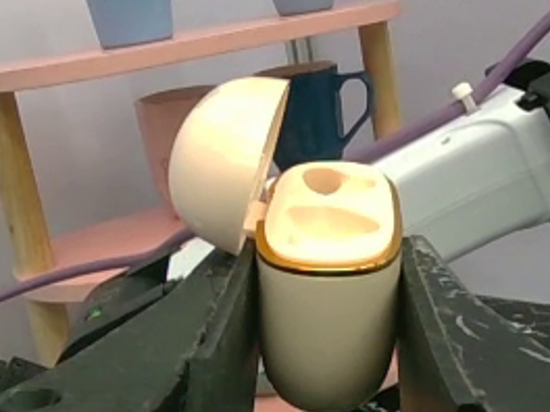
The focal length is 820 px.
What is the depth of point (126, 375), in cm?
8.2
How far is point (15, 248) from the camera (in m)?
0.654
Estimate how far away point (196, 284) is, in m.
0.115
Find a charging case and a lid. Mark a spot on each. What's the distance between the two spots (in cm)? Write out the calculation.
Charging case: pixel (321, 223), depth ~ 12.3 cm
Lid: pixel (230, 132), depth ~ 12.6 cm
Offset in the image plane ~ 2.0 cm
Depth offset = 12.6 - 12.3 = 0.3 cm
Total distance = sqrt(offset in the image plane**2 + depth offset**2) = sqrt(2.0**2 + 0.3**2) = 2.0 cm
